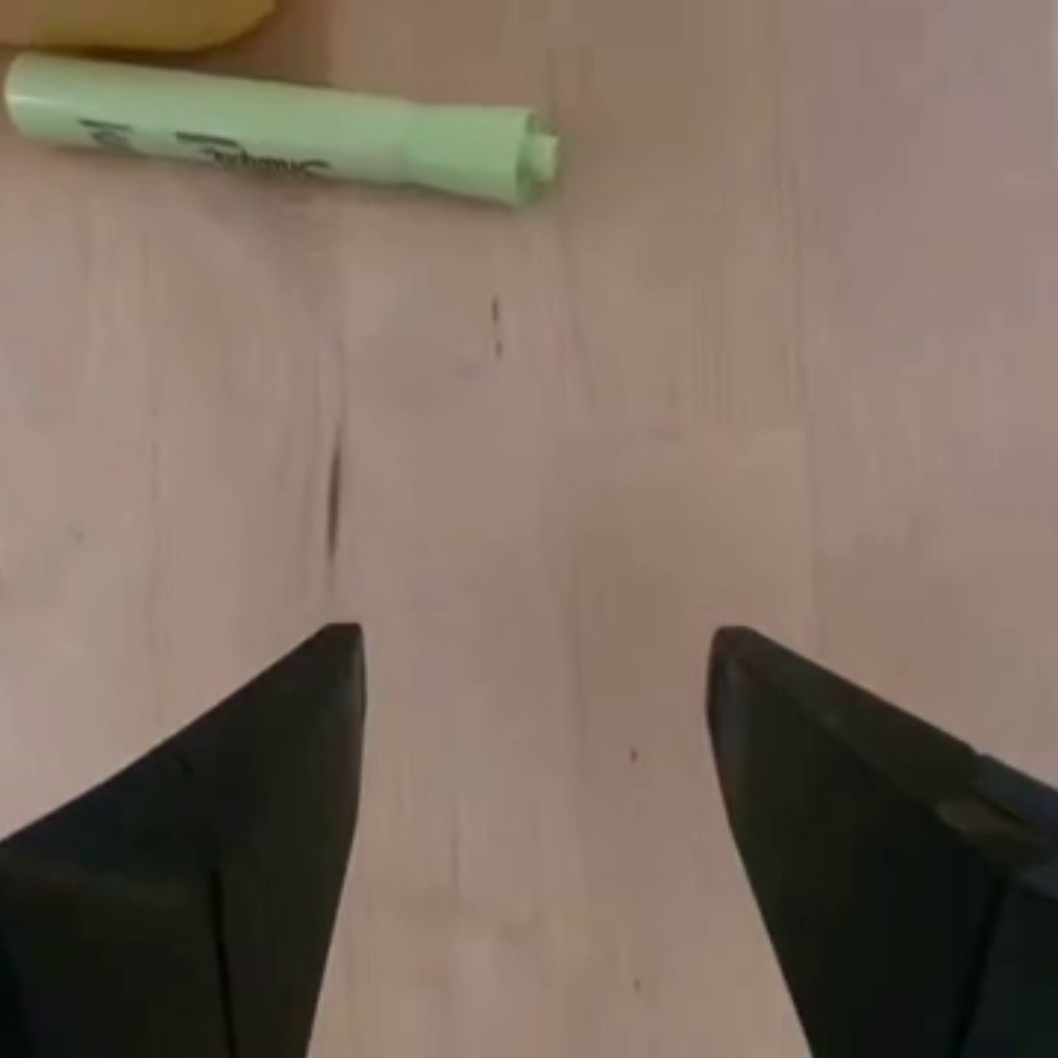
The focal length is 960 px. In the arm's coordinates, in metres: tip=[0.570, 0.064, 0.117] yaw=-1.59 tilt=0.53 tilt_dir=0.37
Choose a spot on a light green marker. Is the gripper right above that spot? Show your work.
Light green marker: pixel (260, 127)
Going straight down, the gripper lands at: (600, 675)
Gap right in the picture ≈ -0.066 m
Gap up in the picture ≈ 0.112 m
Picture right, in the arm's axes = (cos(yaw), sin(yaw)) = (cos(-1.59), sin(-1.59)) = (-0.019, -1.000)
Picture up, in the arm's axes = (-sin(yaw), cos(yaw)) = (1.000, -0.019)
Move = gap right × picture right + gap up × picture up = -0.066 × (-0.019, -1.000) + 0.112 × (1.000, -0.019) = (0.113, 0.064) m
Target = tip + move = (0.570, 0.064) + (0.113, 0.064) = (0.683, 0.128) m
Length of the move = √(0.113² + 0.064²) = 0.130 m
Lined up (within 0.02 m)? 0.130 ≥ 0.02, so no
